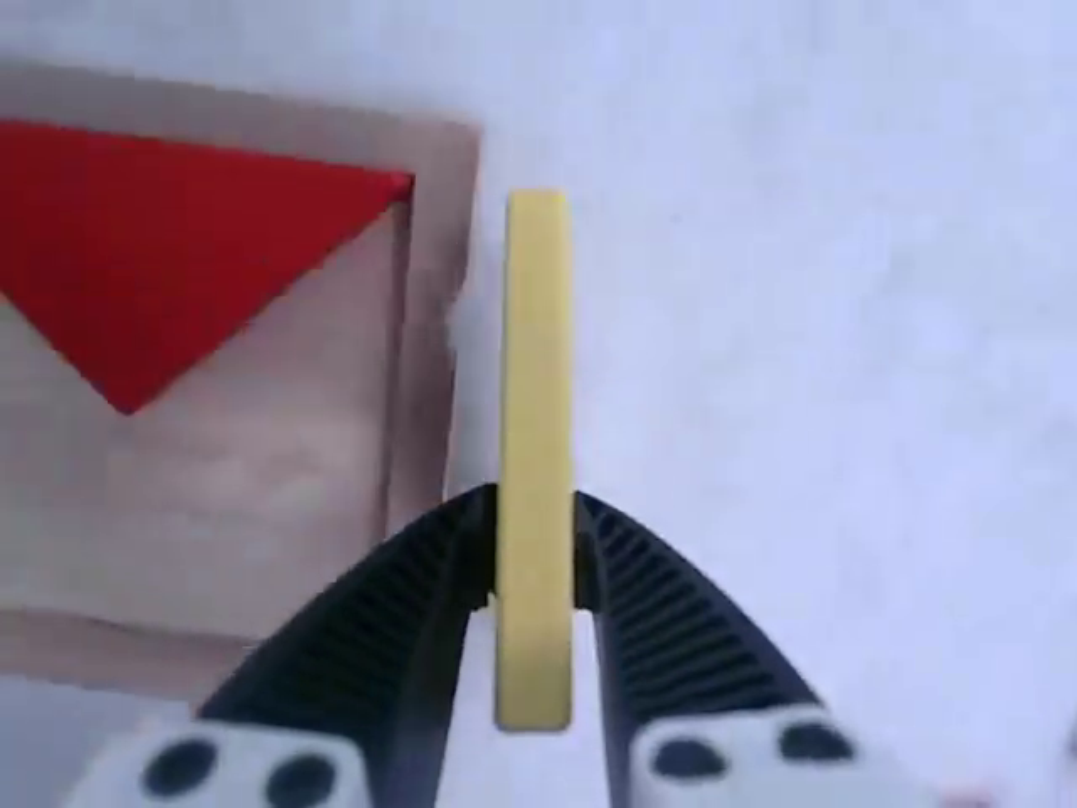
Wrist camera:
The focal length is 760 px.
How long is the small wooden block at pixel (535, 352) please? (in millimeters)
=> 73 millimeters
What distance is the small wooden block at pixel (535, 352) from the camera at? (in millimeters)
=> 106 millimeters
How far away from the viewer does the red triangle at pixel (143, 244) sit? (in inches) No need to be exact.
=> 5 inches
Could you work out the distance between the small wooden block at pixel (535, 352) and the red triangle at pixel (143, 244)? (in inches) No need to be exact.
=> 3 inches
